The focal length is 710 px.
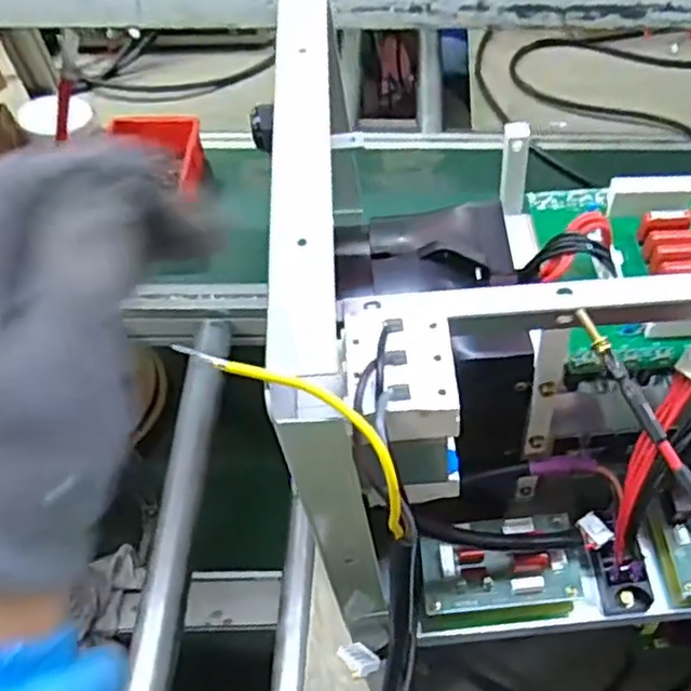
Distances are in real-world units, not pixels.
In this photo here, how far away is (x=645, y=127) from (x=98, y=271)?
3.681 feet

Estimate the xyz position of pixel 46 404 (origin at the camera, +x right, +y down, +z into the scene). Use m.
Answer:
(-0.088, 0.020, 0.230)

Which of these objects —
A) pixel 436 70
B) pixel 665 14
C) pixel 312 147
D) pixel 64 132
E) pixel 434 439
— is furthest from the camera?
pixel 436 70

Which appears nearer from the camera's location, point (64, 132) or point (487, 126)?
point (64, 132)

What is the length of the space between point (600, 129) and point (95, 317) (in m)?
1.111

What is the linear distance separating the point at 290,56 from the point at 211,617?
2.532ft

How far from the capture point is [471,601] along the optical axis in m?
0.411

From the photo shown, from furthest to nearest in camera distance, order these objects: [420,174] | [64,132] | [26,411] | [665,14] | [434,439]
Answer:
[420,174]
[64,132]
[665,14]
[434,439]
[26,411]

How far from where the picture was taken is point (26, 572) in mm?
231

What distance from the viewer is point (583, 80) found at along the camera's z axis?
4.063 feet

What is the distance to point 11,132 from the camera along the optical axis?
107.0cm

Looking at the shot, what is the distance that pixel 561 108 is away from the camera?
1.211 metres

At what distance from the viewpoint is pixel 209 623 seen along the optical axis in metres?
0.940

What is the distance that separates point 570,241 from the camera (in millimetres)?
375

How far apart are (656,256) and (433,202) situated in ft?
2.613

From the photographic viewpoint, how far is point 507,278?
398mm

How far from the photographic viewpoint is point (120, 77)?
4.243ft

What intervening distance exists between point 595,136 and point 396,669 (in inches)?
38.72

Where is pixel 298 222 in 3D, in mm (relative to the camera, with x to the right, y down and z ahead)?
(-17, -47, 299)

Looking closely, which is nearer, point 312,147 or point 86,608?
point 312,147

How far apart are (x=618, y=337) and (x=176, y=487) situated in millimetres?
242

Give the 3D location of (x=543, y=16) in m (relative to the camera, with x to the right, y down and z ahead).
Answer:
(0.193, -0.309, 0.706)

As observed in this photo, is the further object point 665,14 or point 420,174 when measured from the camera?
point 420,174
